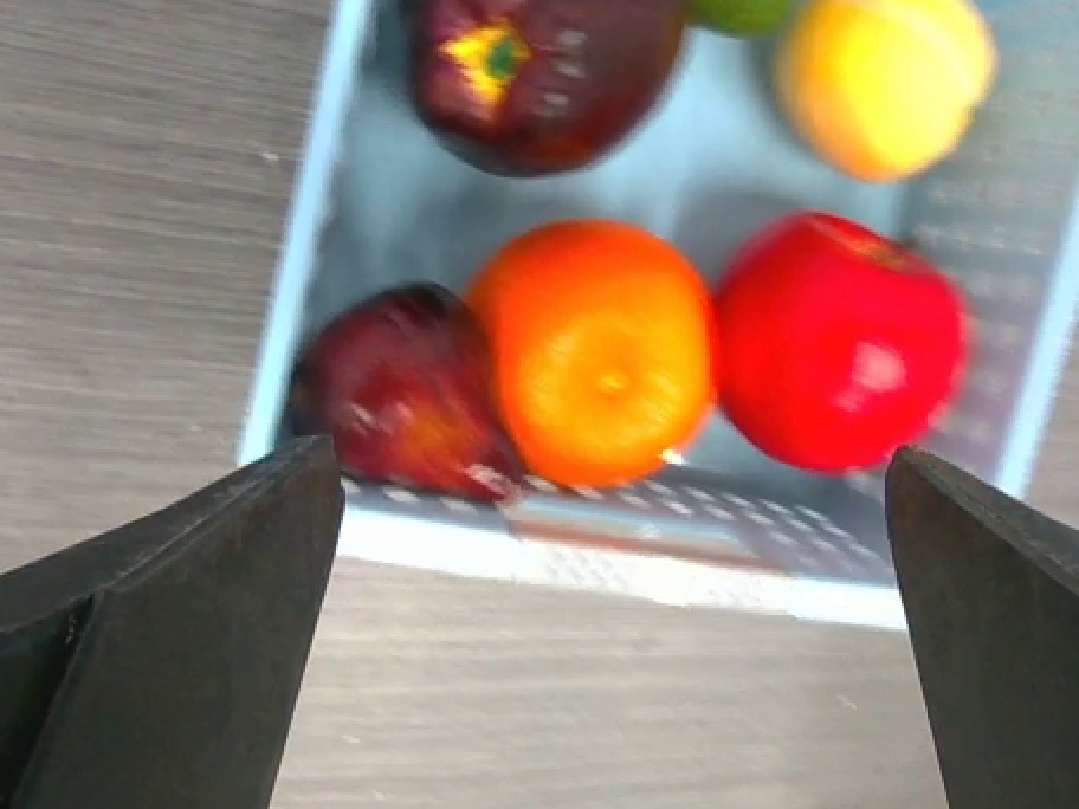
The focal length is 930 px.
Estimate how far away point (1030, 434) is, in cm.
26.8
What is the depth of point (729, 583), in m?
0.242
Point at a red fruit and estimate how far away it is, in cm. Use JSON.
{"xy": [843, 332], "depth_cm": 25.6}
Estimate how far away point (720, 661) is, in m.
0.342
